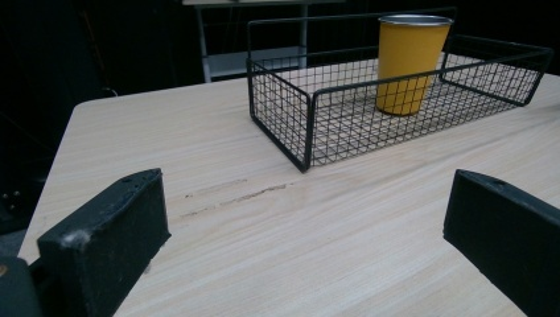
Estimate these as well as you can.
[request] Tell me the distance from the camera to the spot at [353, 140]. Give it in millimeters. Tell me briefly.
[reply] Depth: 329 millimetres.
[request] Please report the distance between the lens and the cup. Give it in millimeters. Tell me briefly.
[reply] Approximately 343 millimetres.
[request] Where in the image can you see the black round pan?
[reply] I can't tell, because I don't see any black round pan.
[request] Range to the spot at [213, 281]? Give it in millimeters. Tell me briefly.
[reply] 180 millimetres from the camera.
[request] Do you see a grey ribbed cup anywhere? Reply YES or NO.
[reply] NO
